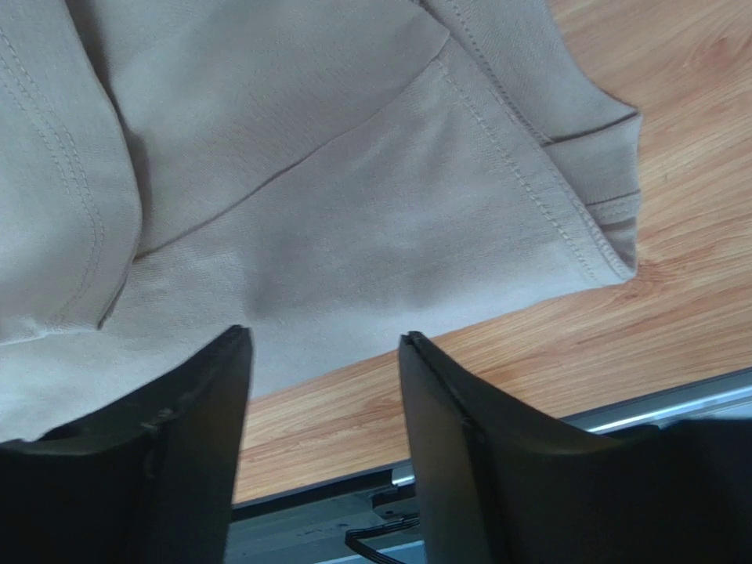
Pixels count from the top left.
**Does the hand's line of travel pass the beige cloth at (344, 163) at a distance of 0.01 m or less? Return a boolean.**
false

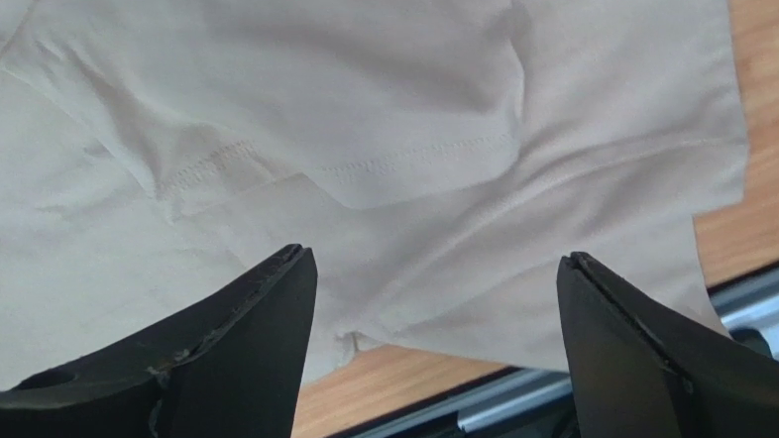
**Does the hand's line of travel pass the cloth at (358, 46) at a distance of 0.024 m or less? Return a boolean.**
false

